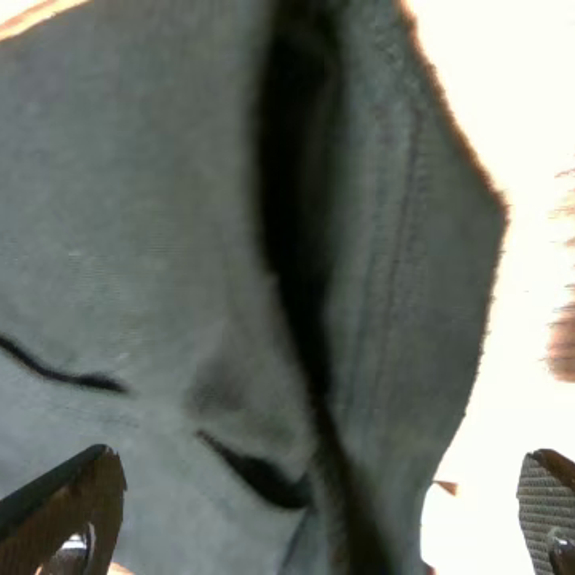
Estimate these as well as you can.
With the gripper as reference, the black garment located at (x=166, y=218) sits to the left.
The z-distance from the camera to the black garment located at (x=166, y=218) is 11.4 cm.
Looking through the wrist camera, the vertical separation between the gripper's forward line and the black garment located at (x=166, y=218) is 3.7 cm up.
